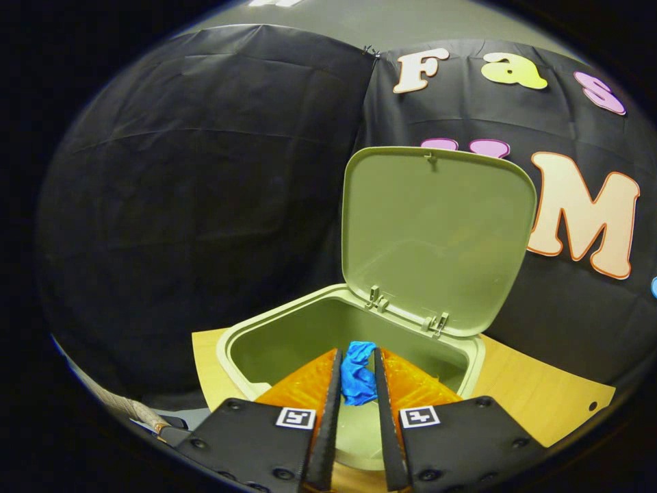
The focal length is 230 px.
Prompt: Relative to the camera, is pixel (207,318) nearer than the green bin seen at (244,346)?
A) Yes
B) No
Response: B) No

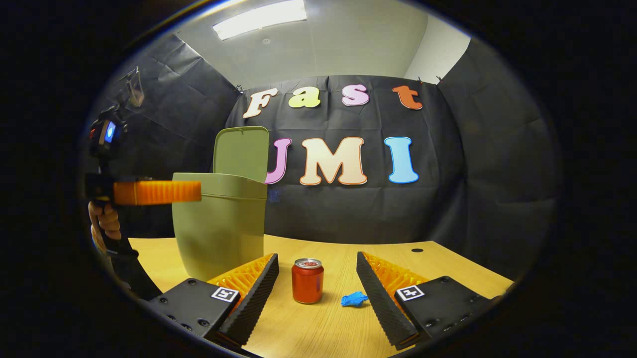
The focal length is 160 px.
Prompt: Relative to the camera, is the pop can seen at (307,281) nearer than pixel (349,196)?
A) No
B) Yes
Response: B) Yes

